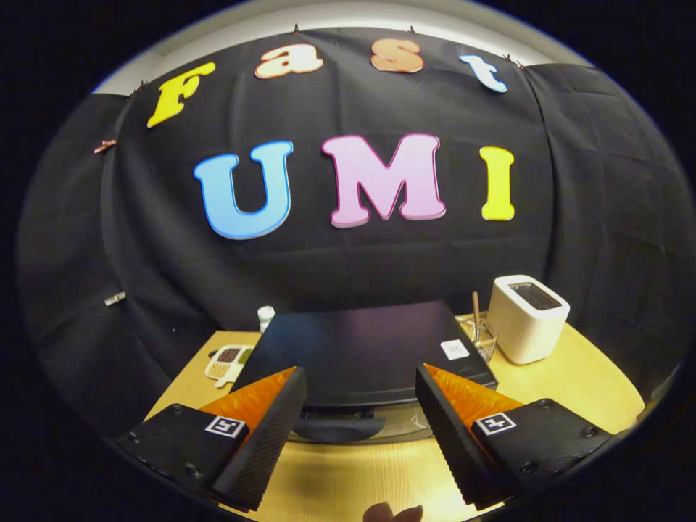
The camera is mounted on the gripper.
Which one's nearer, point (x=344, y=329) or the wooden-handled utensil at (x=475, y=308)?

point (x=344, y=329)

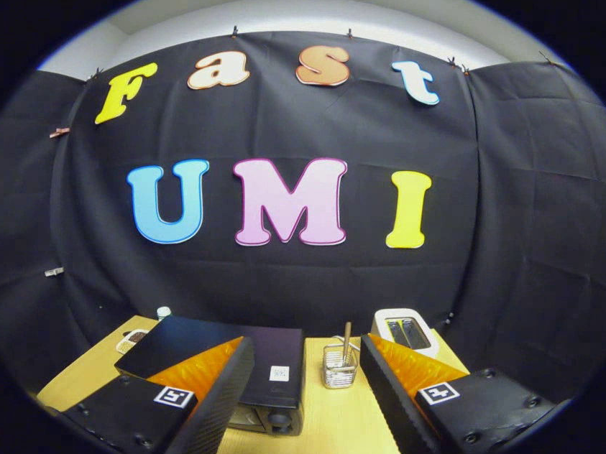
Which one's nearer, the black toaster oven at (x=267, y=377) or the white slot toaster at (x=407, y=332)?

the black toaster oven

